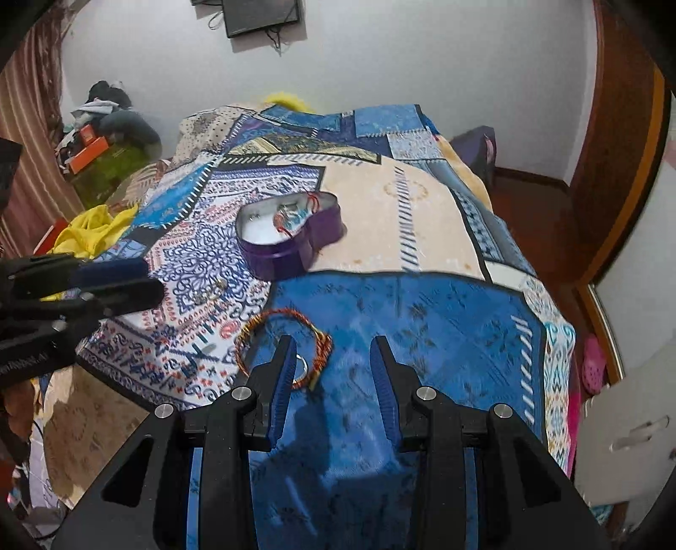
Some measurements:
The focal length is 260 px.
As seen in the photo, which lies farther from the camera: point [418, 420] or point [494, 163]? Reply in plain English.
Answer:
Point [494, 163] is the farther one.
How far does point [149, 388] sit from the table @ [422, 237]? Reply in plain English.
Answer:
Roughly 253 millimeters.
how far past point [325, 359] is point [399, 257], depth-wise
Reply in plain English.
Answer:
I'd say 56 millimeters.
How far is point [453, 87] from me, looking through this camera? Reply in plain English.
Answer:
That's 1038 millimeters.
Point [399, 257] to point [418, 420], how far? Reply in plain English.
Answer:
roughly 153 millimeters
